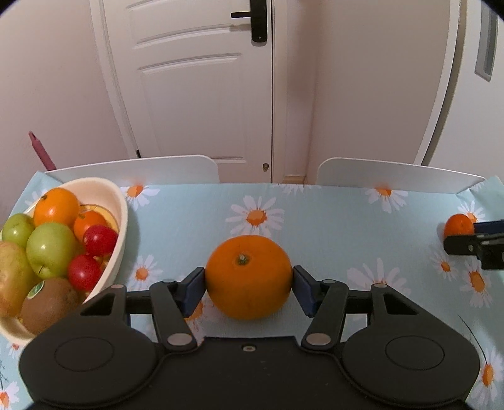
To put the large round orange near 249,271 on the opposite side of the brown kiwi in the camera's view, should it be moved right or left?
Left

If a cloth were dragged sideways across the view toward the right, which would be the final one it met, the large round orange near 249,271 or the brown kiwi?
The large round orange

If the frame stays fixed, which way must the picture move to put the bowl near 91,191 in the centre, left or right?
Right

